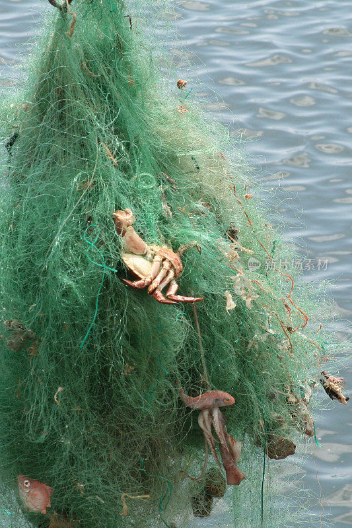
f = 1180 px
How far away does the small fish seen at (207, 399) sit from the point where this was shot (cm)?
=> ~242.5 cm.
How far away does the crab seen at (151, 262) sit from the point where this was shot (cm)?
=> ~232.0 cm.
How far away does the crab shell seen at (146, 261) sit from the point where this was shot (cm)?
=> ~232.2 cm.
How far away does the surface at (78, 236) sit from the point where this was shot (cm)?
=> ~233.7 cm.
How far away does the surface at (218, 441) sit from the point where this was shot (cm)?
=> ~249.5 cm.
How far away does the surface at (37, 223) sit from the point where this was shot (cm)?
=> ~236.5 cm.
